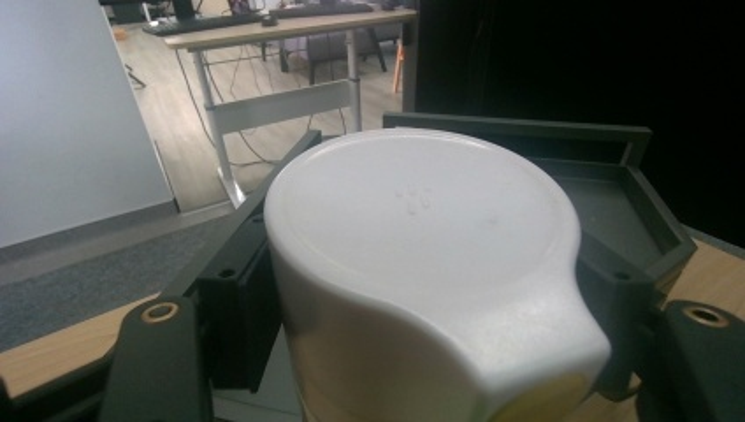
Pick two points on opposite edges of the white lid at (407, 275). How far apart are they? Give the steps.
Actual size ≈ 5.2 cm
Endpoints: (276, 275), (575, 275)
Size in pixels = 575 − 276 = 299 px
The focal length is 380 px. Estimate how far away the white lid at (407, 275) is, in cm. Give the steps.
Distance from the camera = focal length × actual size ÷ size in pixels = 380 × 5.2 ÷ 299 = 6.6 cm
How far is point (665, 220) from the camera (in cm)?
28.1
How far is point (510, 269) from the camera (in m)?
0.064
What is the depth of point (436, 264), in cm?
6.4
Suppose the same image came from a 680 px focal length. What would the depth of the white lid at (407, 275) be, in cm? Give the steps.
Distance from the camera = focal length × actual size ÷ size in pixels = 680 × 5.2 ÷ 299 = 11.8 cm
